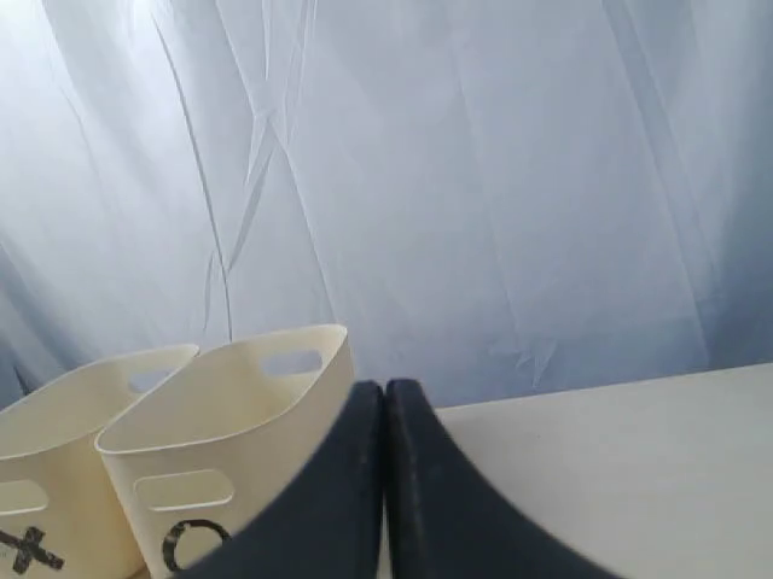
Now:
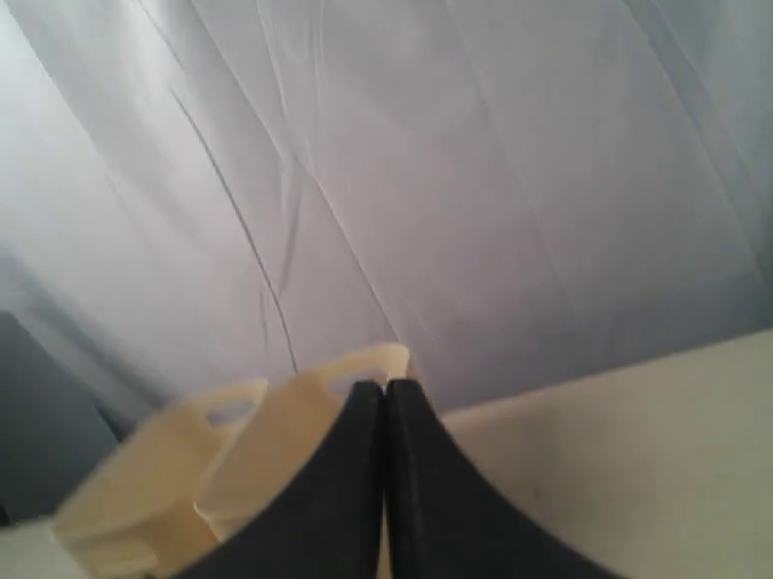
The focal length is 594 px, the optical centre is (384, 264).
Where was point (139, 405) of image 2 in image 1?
[58, 367]
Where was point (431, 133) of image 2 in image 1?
[407, 128]
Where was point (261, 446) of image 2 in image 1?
[176, 400]
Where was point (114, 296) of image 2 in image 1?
[55, 244]
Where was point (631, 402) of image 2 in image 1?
[557, 416]
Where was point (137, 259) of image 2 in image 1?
[87, 209]
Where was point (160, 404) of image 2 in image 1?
[80, 368]
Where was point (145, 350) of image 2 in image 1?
[77, 307]
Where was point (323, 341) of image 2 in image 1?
[263, 324]
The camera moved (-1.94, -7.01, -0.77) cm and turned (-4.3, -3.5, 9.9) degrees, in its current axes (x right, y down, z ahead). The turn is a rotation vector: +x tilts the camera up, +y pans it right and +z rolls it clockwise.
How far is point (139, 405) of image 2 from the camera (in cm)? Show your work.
Same point in image 1: (58, 367)
Lens distortion: small
With the camera's turn undone = (58, 367) rotated by (4.3, 3.5, -9.9) degrees = (125, 368)
Disparity in y = 368 − 405 = -37 px
Pixels from centre = 368 − 264 = 104 px
Depth = (focal length × move down − pixels from centre × move ahead) ÷ disparity = (594 × (-7.01) − 104 × (-0.77)) ÷ (-37) = (-4163.94 − (-80.08)) ÷ (-37) = -4083.86 ÷ (-37) = 110.4 cm
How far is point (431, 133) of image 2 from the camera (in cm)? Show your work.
Same point in image 1: (407, 128)
Lens distortion: small
With the camera's turn undone = (407, 128) rotated by (4.3, 3.5, -9.9) degrees = (416, 75)
Disparity in y = 75 − 133 = -58 px
Pixels from centre = 75 − 264 = -189 px
Depth = (focal length × move down − pixels from centre × move ahead) ÷ disparity = (594 × (-7.01) − (-189) × (-0.77)) ÷ (-58) = (-4163.94 − 145.53) ÷ (-58) = -4309.47 ÷ (-58) = 74.3 cm
